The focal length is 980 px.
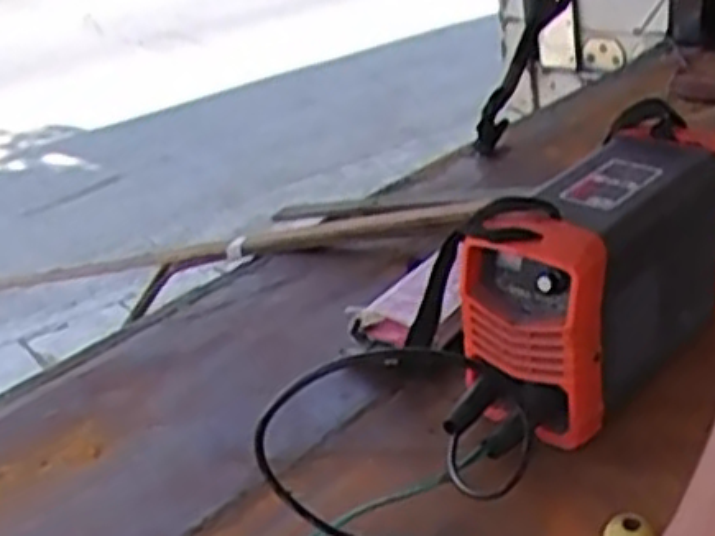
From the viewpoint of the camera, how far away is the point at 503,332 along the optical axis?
0.72 m

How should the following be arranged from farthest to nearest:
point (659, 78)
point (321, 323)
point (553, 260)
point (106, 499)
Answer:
1. point (659, 78)
2. point (321, 323)
3. point (106, 499)
4. point (553, 260)

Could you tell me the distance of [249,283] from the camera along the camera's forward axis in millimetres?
1051

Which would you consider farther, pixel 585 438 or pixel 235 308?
pixel 235 308

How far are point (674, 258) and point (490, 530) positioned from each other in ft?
0.86

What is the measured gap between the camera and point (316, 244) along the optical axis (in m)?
1.11

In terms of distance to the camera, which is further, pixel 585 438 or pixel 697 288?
pixel 697 288

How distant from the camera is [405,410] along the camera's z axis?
0.80 m

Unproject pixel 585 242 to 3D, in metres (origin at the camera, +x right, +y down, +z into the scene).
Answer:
(0.155, -0.017, 0.671)

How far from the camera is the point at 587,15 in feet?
6.28

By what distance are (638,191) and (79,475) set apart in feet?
1.60

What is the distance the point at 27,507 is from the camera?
2.442 feet

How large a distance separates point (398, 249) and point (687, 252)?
36.5 centimetres

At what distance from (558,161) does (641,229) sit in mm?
636

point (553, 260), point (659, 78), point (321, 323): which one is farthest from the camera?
point (659, 78)

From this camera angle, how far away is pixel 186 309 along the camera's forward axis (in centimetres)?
100.2

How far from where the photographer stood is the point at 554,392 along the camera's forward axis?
0.73 meters

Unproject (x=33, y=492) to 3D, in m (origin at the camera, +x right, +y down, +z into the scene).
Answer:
(-0.250, 0.174, 0.759)

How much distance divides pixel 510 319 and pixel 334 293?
1.063ft

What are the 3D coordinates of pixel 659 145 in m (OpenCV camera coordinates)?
(0.246, -0.099, 0.801)

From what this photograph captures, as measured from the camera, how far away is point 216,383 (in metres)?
0.86

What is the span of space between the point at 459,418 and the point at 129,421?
0.29 meters
